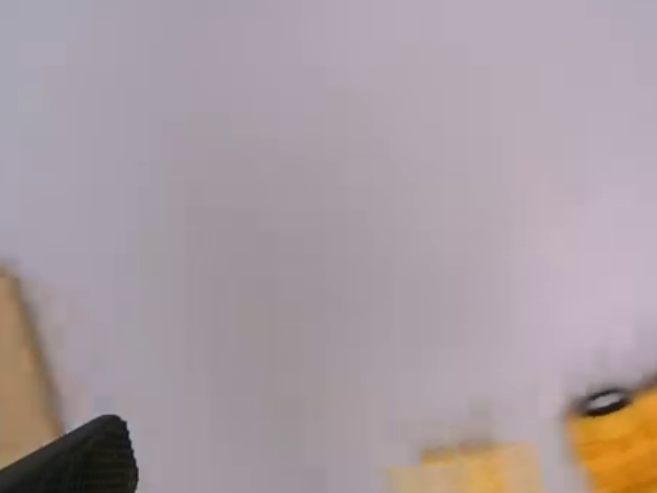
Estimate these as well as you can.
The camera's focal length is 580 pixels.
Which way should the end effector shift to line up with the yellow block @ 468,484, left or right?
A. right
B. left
A.
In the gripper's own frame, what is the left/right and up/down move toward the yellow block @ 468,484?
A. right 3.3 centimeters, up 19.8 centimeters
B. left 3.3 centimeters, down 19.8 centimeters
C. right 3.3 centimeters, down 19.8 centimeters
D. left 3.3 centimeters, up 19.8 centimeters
C.
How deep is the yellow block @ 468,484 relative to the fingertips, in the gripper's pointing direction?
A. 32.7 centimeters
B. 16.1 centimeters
B.
